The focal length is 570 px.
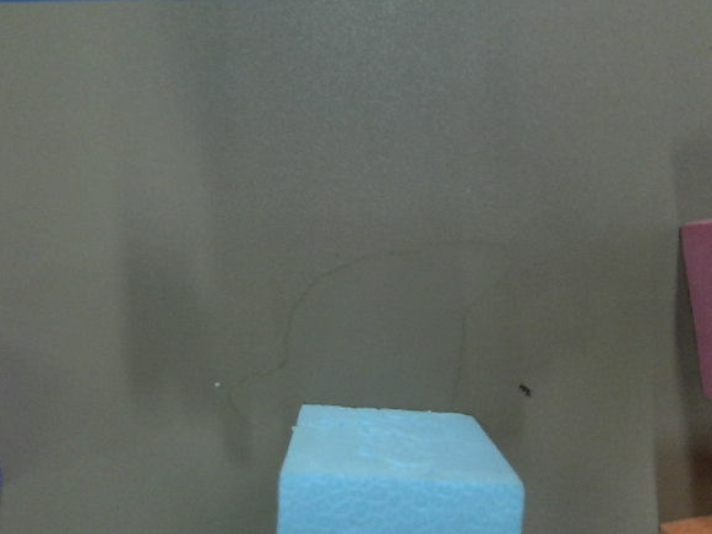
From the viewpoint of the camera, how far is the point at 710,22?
19.0 centimetres

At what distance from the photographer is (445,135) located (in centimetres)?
19.3

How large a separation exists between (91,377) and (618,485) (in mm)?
187

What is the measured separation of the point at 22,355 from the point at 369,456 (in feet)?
0.432

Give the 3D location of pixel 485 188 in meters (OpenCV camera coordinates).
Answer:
(0.044, -0.027, 0.193)

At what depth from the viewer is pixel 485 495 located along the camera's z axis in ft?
0.423

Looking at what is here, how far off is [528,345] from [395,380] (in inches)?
1.87

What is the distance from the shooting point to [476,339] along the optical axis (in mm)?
195

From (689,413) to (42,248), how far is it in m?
0.231

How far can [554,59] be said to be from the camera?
0.627 ft

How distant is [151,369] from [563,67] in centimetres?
17.5

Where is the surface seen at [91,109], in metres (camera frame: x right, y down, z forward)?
(-0.091, -0.054, 0.193)

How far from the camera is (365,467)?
0.135 metres

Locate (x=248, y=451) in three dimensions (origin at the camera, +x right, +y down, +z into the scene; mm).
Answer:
(-38, 64, 197)

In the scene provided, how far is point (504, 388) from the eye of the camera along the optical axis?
0.195m

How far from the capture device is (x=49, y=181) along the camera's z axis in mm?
195

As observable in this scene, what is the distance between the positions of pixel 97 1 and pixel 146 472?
16.3 centimetres

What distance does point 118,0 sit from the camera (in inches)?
7.56
